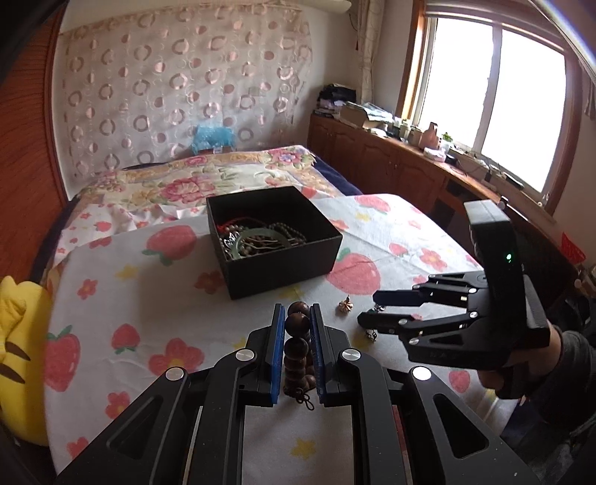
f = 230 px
If I drew a straight line from the surface at x=450, y=181 to the surface at x=395, y=164, how long would it be? Reply in plain English. -> I'd say 42.0 centimeters.
Compute the depth of the surface at x=395, y=164 in camera coordinates. Reply in plain English. -> I'd estimate 139.6 centimeters.
Please verify whether the lens is less than 16 centimeters from the surface at x=213, y=233. -> no
Identify the one closer to the camera: the surface at x=190, y=337 or the surface at x=333, y=115. Reply in plain English. -> Pretty sure it's the surface at x=190, y=337.
Let me know how far beyond the surface at x=468, y=401 the surface at x=450, y=181 sits along the viewing direction. Reply in plain English. -> By about 94.3 centimeters.
In this picture, how far from the camera is the surface at x=221, y=339? Reply in plain English. -> Around 19.7 centimeters.
Find the real distance, not the image one, between the surface at x=190, y=337 and the surface at x=221, y=339. Reply in plain English. -> About 3.1 centimeters, straight-line.
